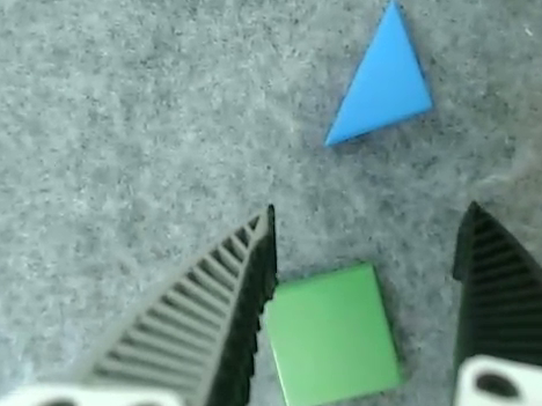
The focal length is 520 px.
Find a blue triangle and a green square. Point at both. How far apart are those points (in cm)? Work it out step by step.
Blue triangle: at (385, 83), depth ≈ 15.2 cm
Green square: at (332, 337), depth ≈ 15.3 cm
Difference across the image ≈ 7.6 cm
Depth difference = 15.3 - 15.2 = 0.1 cm
Straight-line distance = √(difference across the image² + depth difference²) = √(7.6² + 0.1²) = 7.6 cm
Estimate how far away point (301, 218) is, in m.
0.160
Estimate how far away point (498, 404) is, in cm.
7.5
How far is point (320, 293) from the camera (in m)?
0.154
